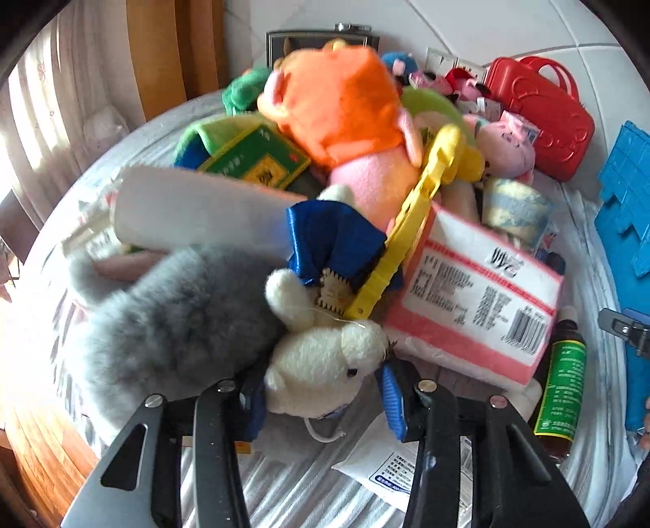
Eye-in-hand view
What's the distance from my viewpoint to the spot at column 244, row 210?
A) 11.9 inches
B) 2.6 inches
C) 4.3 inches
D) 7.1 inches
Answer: C) 4.3 inches
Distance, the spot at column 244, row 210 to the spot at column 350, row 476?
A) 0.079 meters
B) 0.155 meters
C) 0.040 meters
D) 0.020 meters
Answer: B) 0.155 meters
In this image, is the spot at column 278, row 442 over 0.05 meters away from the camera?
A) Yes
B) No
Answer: A) Yes
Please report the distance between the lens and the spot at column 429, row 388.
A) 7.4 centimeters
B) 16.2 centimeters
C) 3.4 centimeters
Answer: A) 7.4 centimeters
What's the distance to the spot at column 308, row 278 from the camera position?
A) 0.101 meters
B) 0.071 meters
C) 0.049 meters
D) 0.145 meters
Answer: A) 0.101 meters
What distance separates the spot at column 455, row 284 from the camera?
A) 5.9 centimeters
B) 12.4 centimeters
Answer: B) 12.4 centimeters
